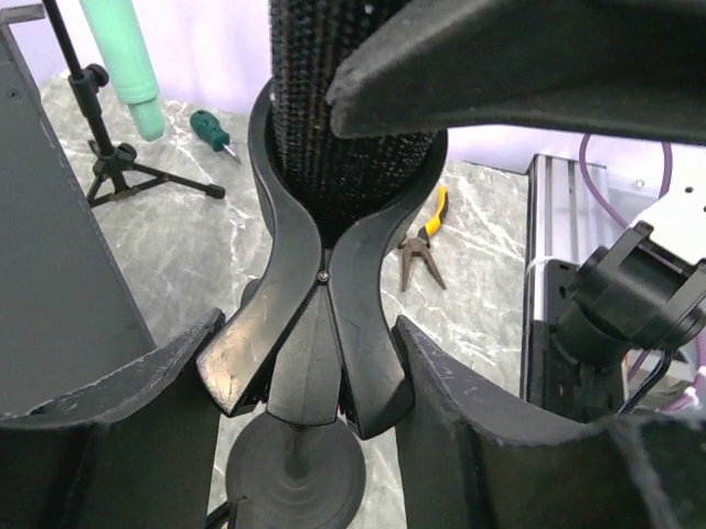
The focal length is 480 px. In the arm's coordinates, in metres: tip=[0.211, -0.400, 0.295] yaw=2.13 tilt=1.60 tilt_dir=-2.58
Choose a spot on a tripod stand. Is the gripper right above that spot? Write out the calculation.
Tripod stand: pixel (88, 77)
Going straight down, the gripper lands at: (313, 323)
Offset right in the picture ~ -0.218 m
Offset up in the picture ~ 0.331 m
Picture right, in the arm's axes = (cos(yaw), sin(yaw)) = (cos(2.13), sin(2.13)) = (-0.531, 0.848)
Picture up, in the arm's axes = (-sin(yaw), cos(yaw)) = (-0.848, -0.531)
Move = offset right * picture right + offset up * picture up = -0.218 * (-0.531, 0.848) + 0.331 * (-0.848, -0.531) = (-0.165, -0.361) m
New position = tip + move = (0.211, -0.400) + (-0.165, -0.361) = (0.046, -0.761) m
Distance to move = sqrt((-0.165)**2 + (-0.361)**2) = 0.397 m
Lined up (within 0.02 m)? 0.397 >= 0.02, so no
